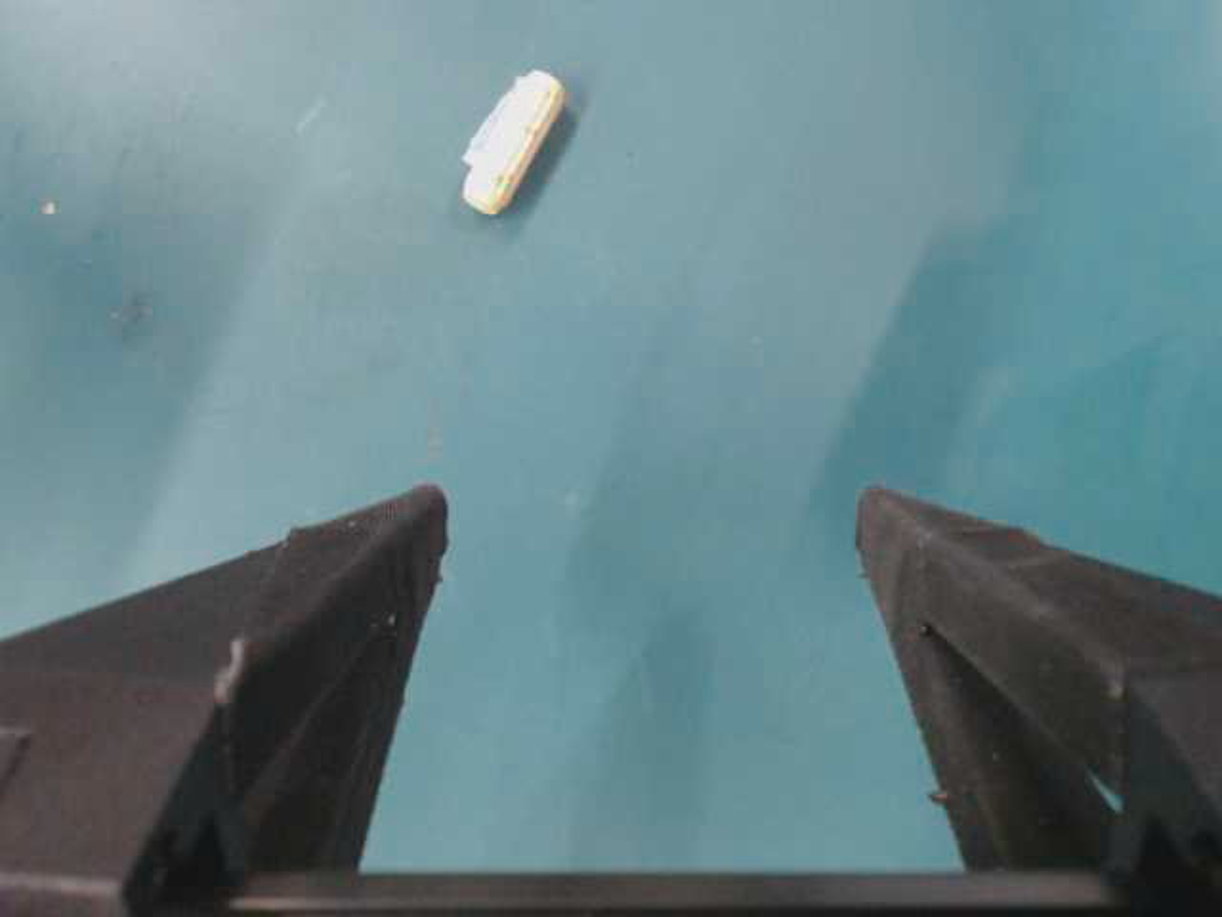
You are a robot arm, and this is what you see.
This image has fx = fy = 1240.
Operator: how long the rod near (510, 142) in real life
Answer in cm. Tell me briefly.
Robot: I make the rod near (510, 142) about 2.5 centimetres.
